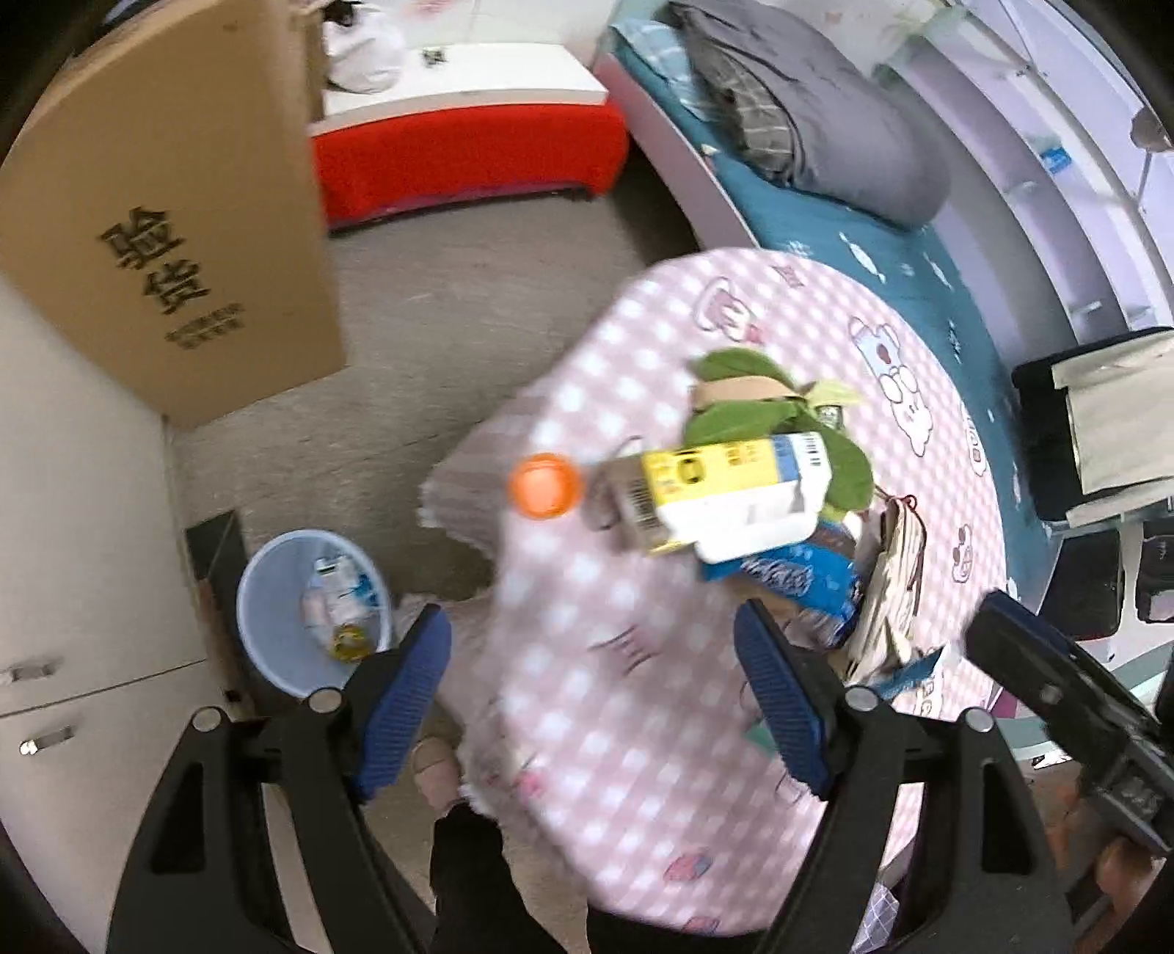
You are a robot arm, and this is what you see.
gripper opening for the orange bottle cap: 0.03 metres
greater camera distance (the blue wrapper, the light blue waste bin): the light blue waste bin
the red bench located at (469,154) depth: 0.77 metres
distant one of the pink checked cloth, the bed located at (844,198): the bed
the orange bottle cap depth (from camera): 0.20 metres
